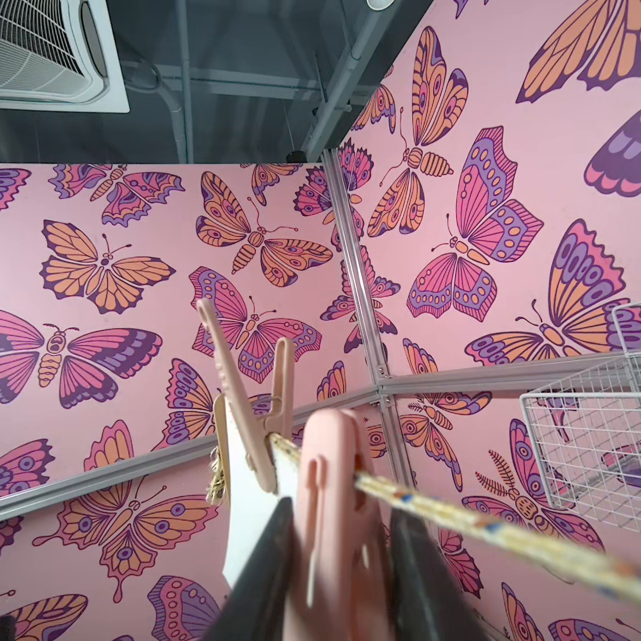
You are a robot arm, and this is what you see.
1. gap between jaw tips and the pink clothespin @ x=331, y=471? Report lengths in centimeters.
around 2.6 cm
